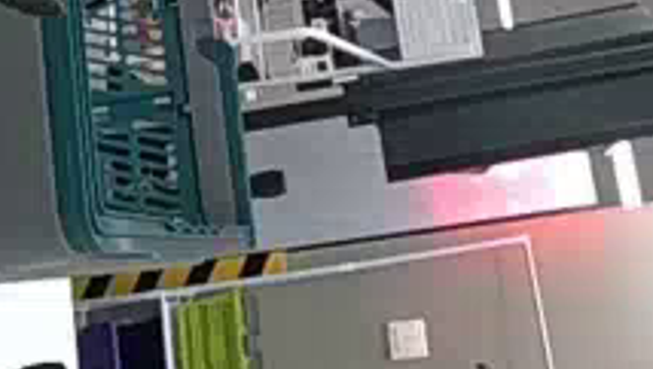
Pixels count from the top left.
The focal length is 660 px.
Report the point-to-point distance between the point at (627,227) and the point at (465,282). (in feet)

1.8 ft

Compute the depth of the point at (465,282) in camera coordinates. (in feet)

7.3 ft

Need the farther of the point at (627,227) and the point at (105,111) from the camera.

The point at (627,227)

Is the point at (1,187) at a shallower depth than the point at (309,230)?

Yes

How far does the point at (144,336) lie from the point of view of this shot, in feet?

6.7 ft

Does the point at (209,269) fall at a range of less than 10 ft from the camera?

Yes

Estimate the distance that separates the point at (105,111) and the point at (144,336). (in feet)

5.3 ft

